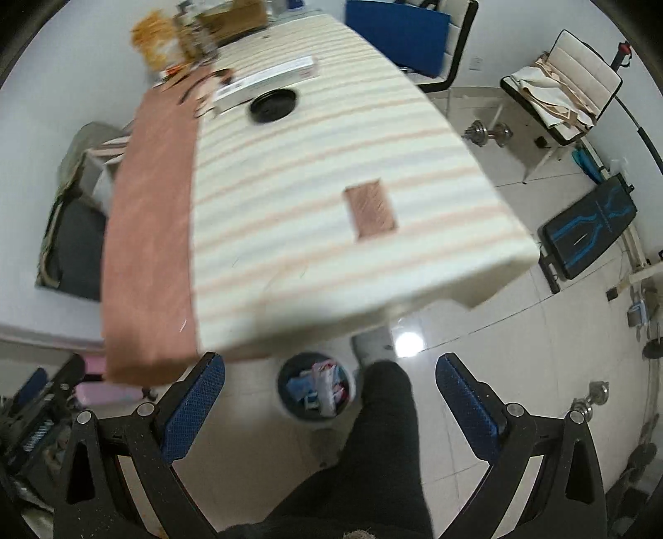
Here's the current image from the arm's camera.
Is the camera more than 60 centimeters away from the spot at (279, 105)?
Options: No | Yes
No
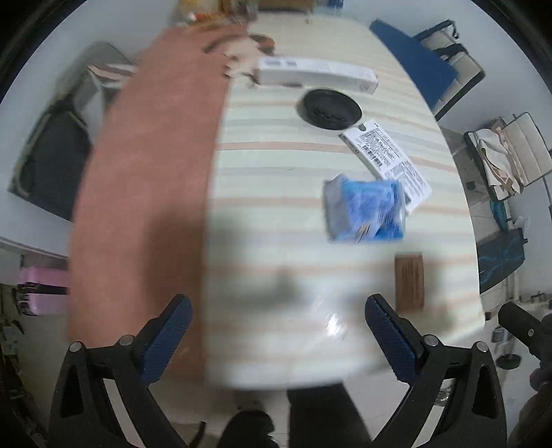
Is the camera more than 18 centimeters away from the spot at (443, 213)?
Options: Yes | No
Yes
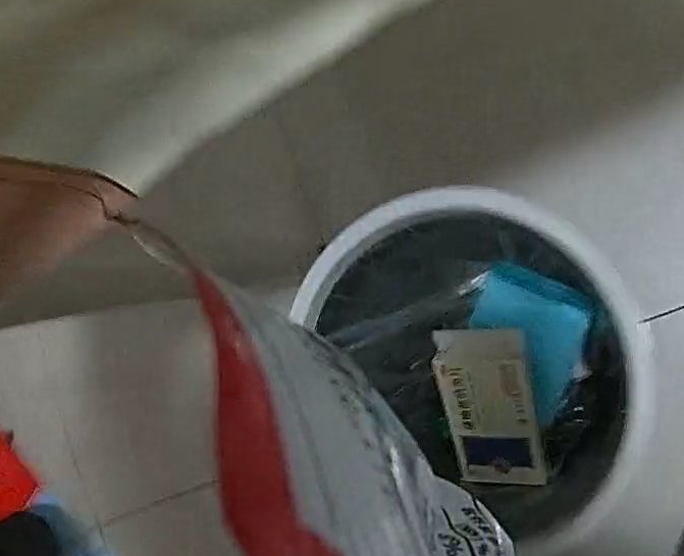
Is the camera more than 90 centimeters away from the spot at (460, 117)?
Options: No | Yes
No
